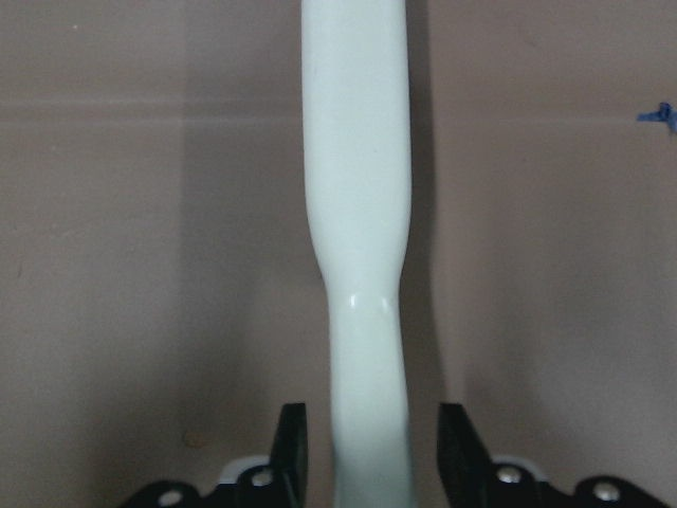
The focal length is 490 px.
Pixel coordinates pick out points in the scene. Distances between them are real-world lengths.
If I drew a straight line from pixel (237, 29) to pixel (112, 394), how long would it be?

7.1 inches

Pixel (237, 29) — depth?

9.4 inches

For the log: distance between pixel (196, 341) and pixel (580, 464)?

6.9 inches

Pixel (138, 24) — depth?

9.4 inches

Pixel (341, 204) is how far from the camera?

6.6 inches

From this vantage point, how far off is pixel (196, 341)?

8.5 inches

